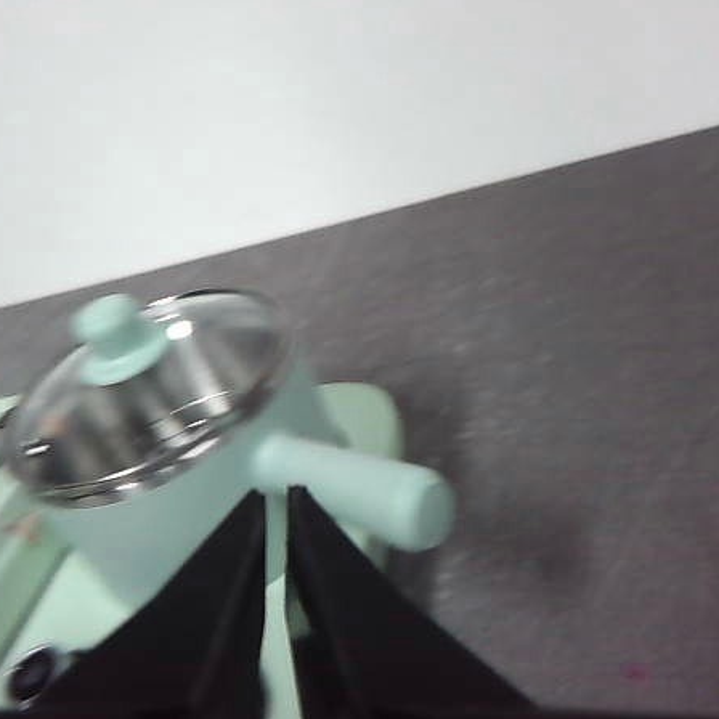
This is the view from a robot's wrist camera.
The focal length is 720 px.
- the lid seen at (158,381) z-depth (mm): 349
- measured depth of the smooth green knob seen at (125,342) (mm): 335
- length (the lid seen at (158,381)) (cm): 14
